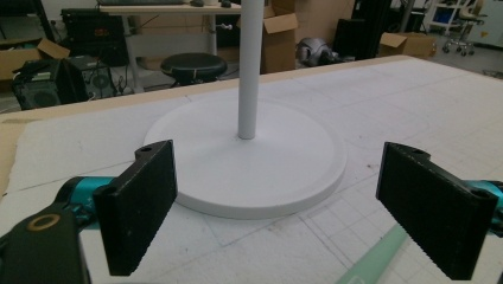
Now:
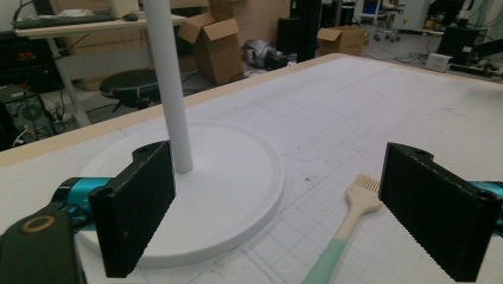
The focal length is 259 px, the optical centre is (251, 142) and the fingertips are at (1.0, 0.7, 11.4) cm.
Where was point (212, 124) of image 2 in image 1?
[274, 102]
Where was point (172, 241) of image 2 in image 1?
[233, 195]
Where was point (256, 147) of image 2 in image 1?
[318, 128]
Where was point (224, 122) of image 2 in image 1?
[286, 102]
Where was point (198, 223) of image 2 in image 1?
[258, 184]
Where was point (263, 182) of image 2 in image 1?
[324, 160]
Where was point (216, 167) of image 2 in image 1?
[277, 139]
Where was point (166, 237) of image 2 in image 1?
[227, 191]
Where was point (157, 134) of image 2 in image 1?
[220, 103]
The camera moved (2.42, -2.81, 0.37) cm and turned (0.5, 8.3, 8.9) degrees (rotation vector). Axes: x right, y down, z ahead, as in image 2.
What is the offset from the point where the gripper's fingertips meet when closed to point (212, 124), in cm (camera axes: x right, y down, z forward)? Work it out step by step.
Same point in image 1: (274, 102)
Lens distortion: small
Corrected for the turn = (274, 102) rotated by (-0.5, -8.3, -8.9) degrees = (230, 104)
Parallax in y = 104 - 124 = -20 px
Pixels from centre = 104 - 142 = -38 px
Depth = (focal length × move down - pixels from centre × move ahead) / parallax = (259 × (-2.81) - (-38) × 0.37) / (-20) = (-727.79 - (-14.06)) / (-20) = -713.73 / (-20) = 35.7 cm
Right of the camera = (x - centre x) × depth / focal length = (212 - 251) × 35.7 / 259 = -5.4 cm
Down from the camera = (y - centre y) × depth / focal length = (124 - 142) × 35.7 / 259 = -2.5 cm
Offset = (right, down, depth) - fingertips = (-5.4, -2.5, 35.7) - (1.0, 0.7, 11.4) = (-6.4, -3.2, 24.3) cm
Would the fingertips close on that exact spot? no
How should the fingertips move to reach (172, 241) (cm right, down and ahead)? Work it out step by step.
Same point in image 1: (233, 195)
Lens distortion: small
Corrected for the turn = (233, 195) rotated by (-0.5, -8.3, -8.9) degrees = (204, 204)
Parallax in y = 204 - 241 = -37 px
Pixels from centre = 204 - 142 = 62 px
Depth = (focal length × move down - pixels from centre × move ahead) / parallax = (259 × (-2.81) - 62 × 0.37) / (-37) = (-727.79 - 22.94) / (-37) = -750.73 / (-37) = 20.3 cm
Right of the camera ≈ -6.3 cm
Down from the camera ≈ 7.9 cm
Offset = (right, down, depth) - fingertips = (-6.3, 7.9, 20.3) - (1.0, 0.7, 11.4) = (-7.3, 7.2, 8.9) cm
Would the fingertips close on that exact spot? no
